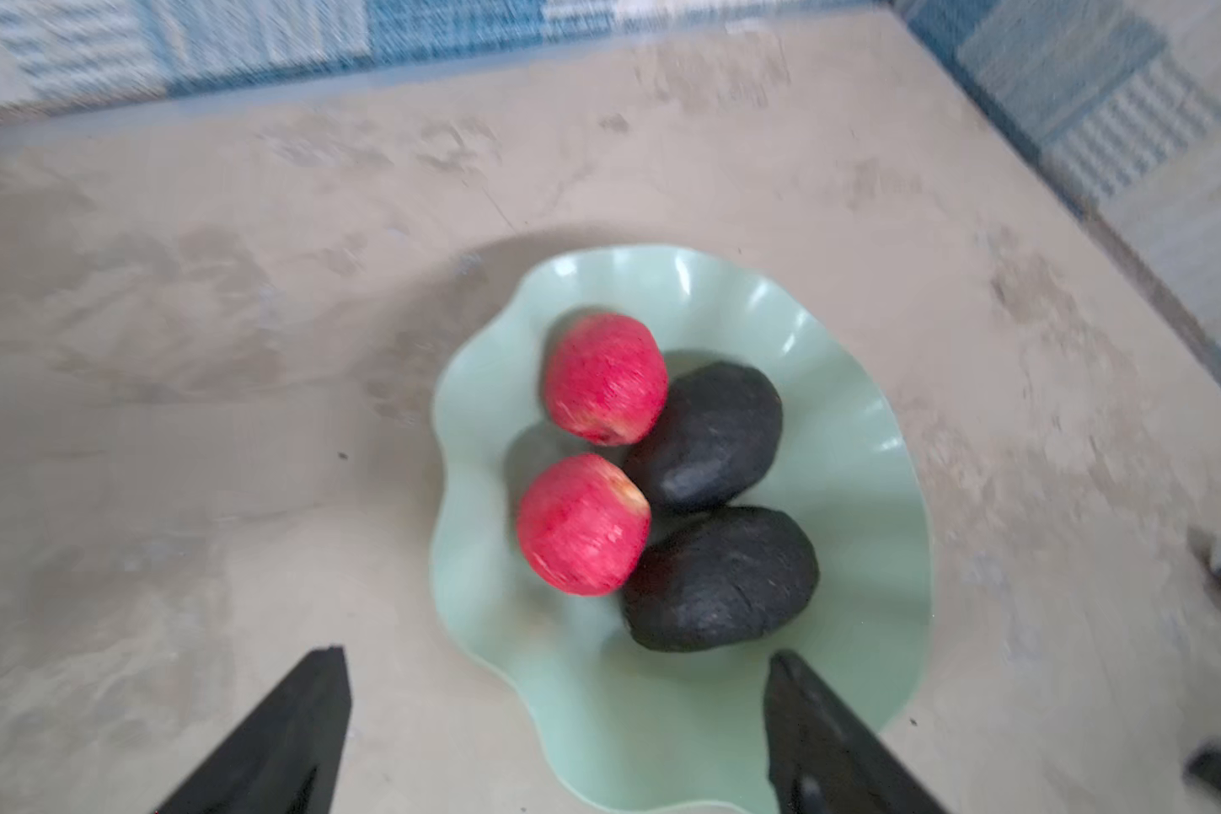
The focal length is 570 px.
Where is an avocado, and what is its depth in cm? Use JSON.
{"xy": [726, 581], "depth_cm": 24.1}
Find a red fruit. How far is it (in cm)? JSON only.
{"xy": [586, 511], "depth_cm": 23.9}
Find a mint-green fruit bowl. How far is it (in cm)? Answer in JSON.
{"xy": [647, 721], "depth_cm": 22.2}
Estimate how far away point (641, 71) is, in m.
0.46
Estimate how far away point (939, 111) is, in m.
0.53
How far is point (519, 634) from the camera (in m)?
0.21
